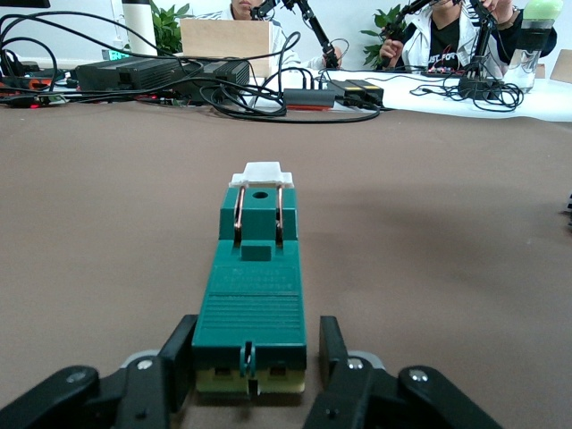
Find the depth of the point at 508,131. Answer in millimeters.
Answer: About 524 millimeters
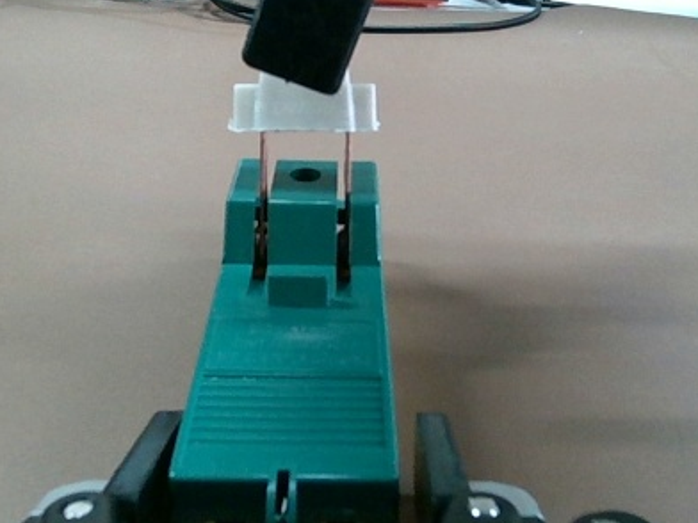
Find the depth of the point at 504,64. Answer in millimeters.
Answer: About 452 millimeters
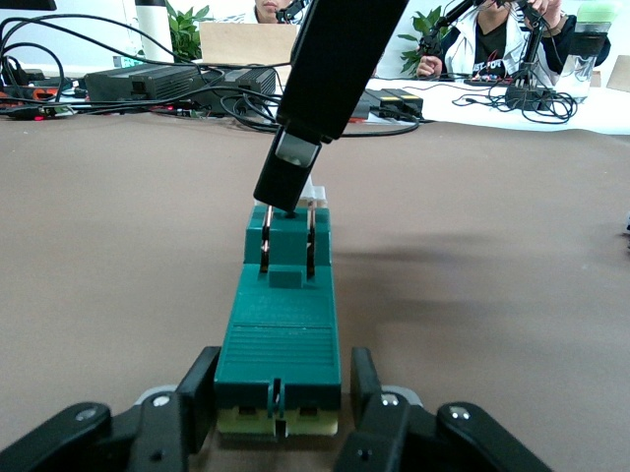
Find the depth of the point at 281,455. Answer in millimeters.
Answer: About 136 millimeters
